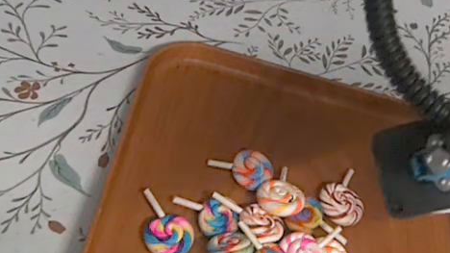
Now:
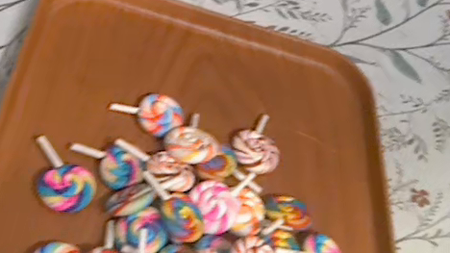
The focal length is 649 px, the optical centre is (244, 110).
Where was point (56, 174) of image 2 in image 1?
[159, 224]
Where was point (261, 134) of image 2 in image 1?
[346, 187]
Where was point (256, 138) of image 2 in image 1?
[341, 191]
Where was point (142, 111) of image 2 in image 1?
[236, 166]
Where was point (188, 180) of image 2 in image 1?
[279, 231]
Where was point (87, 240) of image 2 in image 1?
out of view
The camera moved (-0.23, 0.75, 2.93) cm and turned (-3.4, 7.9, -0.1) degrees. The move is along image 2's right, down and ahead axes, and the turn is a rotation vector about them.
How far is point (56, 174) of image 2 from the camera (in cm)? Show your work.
Match in image 1: (159, 224)
Lens distortion: small, but non-square pixels can throw off triangulation
Depth by eye ≈ 31.9 cm
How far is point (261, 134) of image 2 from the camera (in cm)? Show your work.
Match in image 1: (346, 187)
Lens distortion: small, but non-square pixels can throw off triangulation
Depth by eye ≈ 38.1 cm
